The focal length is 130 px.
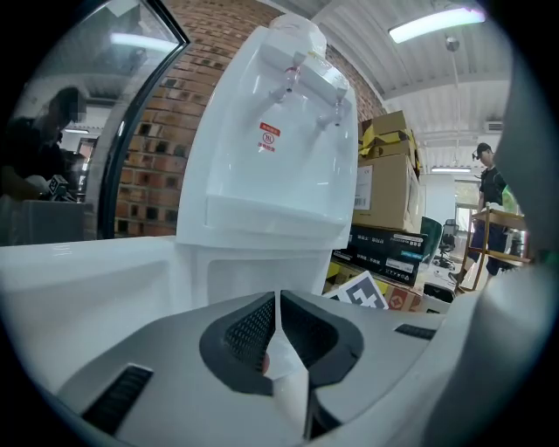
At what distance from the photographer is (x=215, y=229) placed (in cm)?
13.8

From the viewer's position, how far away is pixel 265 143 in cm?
18.3

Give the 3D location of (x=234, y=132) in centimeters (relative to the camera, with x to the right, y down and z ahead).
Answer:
(-6.2, -12.3, 15.7)

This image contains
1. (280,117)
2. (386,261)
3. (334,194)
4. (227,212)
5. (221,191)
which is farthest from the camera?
(386,261)

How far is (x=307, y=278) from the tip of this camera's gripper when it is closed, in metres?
0.190

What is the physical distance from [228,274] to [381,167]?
1.669 feet

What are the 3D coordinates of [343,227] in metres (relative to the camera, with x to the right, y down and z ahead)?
(0.120, 0.012, 0.231)

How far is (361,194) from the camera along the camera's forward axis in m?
0.394

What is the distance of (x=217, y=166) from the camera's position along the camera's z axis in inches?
5.72

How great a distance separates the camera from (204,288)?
0.548 ft

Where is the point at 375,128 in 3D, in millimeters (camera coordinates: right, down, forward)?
(388, -375, 399)

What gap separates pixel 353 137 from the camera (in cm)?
24.1

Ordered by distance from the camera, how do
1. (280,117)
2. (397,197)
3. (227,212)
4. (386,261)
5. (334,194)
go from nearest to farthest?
(227,212) < (280,117) < (334,194) < (397,197) < (386,261)

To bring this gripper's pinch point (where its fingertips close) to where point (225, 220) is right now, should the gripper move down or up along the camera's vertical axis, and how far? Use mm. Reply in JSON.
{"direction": "up", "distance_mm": 54}

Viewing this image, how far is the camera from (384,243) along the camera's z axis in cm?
37.1

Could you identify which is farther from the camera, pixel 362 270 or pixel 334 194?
pixel 362 270

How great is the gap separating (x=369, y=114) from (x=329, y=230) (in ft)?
5.562

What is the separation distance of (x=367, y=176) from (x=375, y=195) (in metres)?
0.071

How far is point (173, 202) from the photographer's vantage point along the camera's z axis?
0.407 meters

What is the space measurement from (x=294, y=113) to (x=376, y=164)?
12.99 inches

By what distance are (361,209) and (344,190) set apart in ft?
0.668

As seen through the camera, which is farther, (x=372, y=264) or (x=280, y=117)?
(x=372, y=264)

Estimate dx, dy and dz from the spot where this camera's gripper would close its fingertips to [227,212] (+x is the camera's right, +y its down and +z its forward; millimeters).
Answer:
(-64, -62, 26)

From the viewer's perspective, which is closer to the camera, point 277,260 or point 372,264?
point 277,260

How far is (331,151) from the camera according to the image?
246 millimetres

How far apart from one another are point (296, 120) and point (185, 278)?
0.308 metres

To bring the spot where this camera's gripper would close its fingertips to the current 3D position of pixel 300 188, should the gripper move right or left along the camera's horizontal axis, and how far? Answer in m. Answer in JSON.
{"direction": "right", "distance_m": 0.027}
